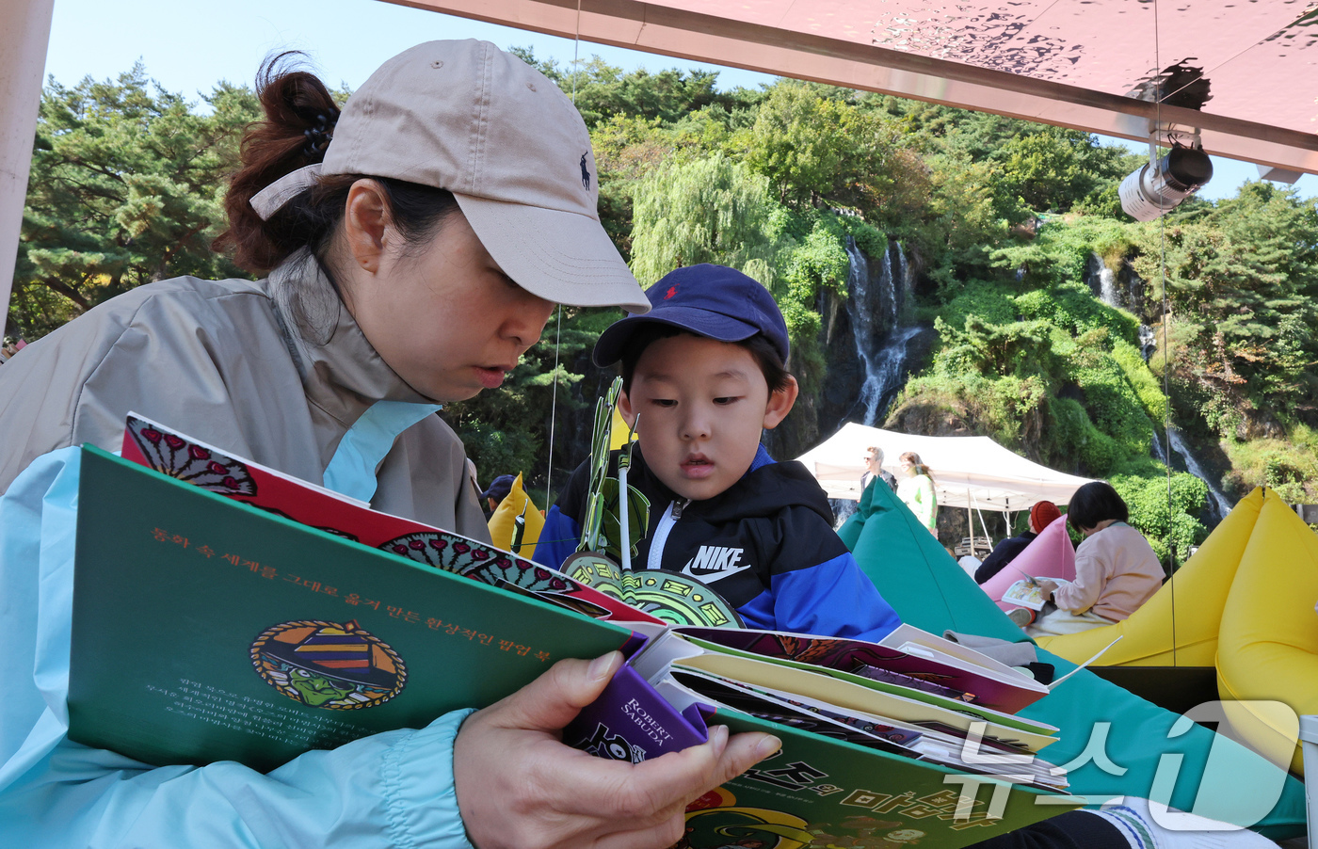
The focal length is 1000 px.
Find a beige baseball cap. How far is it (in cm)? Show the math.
Location: (485, 165)
Endpoints: (362, 86), (648, 303)
Size in the image = sqrt((648 - 362)**2 + (303 - 86)**2) = 359 px
Real size ~ 23.7 cm
Distance from the camera = focal length * real size / size in the image = 1000 * 23.7 / 359 = 66.0 cm
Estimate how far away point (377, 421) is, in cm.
71.0
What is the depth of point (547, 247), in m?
0.654
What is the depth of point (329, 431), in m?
0.691
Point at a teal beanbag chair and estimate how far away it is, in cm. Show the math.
Location: (1084, 699)
Endpoints: (846, 525), (1285, 838)
Size in the image = sqrt((1285 - 846)**2 + (838 - 525)**2) = 539 px
Real size ~ 77.7 cm
Distance from the camera = focal length * real size / size in the image = 1000 * 77.7 / 539 = 144.2 cm
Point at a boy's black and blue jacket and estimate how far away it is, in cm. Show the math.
Location: (744, 549)
Endpoints: (564, 493), (896, 615)
Size in the image = sqrt((896 - 564)**2 + (615 - 493)**2) = 354 px
Real size ~ 31.8 cm
Distance from the camera = focal length * real size / size in the image = 1000 * 31.8 / 354 = 89.8 cm
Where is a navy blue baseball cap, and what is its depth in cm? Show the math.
Location: (702, 312)
Endpoints: (600, 335), (777, 303)
Size in the image = sqrt((777 - 600)**2 + (335 - 303)**2) = 180 px
Real size ~ 17.5 cm
Distance from the camera = focal length * real size / size in the image = 1000 * 17.5 / 180 = 97.2 cm
